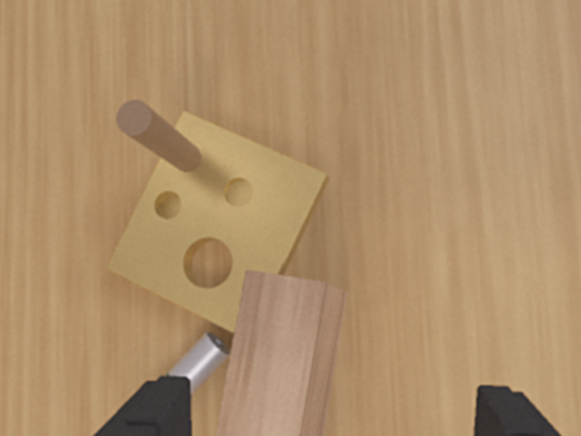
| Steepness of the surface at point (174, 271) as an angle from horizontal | 0° |
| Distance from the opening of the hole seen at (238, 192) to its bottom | 0.004 meters |
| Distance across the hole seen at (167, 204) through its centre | 0.013 meters |
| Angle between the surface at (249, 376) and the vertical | 90° |
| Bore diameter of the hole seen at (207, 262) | 0.022 meters |
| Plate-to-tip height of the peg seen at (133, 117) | 0.052 meters |
